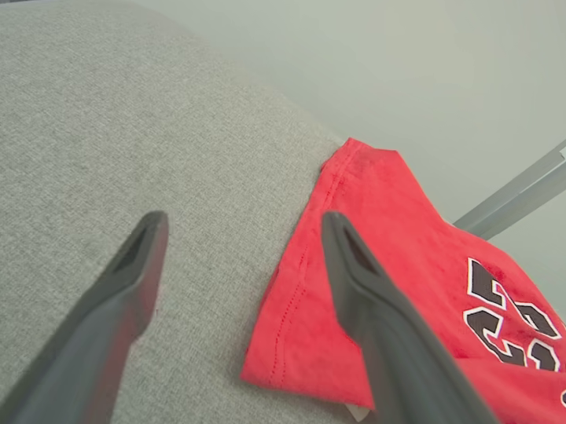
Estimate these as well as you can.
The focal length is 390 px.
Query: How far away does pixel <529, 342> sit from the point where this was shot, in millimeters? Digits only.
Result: 302
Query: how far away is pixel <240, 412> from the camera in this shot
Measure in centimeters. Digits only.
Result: 16.9
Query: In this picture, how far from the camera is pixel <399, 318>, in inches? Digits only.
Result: 3.0
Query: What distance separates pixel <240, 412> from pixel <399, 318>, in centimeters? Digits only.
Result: 12.2
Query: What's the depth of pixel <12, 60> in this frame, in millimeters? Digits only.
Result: 223
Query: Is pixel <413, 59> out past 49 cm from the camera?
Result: Yes
